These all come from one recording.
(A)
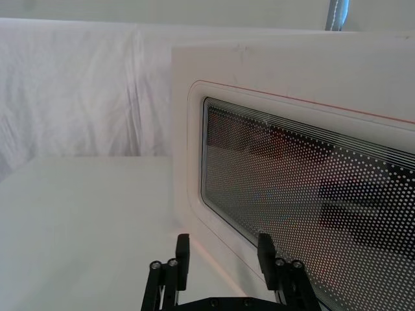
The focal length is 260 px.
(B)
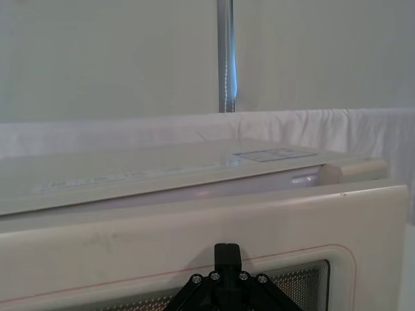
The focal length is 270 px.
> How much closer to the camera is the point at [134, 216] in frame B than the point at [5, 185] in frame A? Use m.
0.322 m
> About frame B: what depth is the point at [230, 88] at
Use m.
0.860 m
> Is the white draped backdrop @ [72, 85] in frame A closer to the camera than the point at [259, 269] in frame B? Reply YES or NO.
NO
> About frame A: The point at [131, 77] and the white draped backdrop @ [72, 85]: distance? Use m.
0.147 m
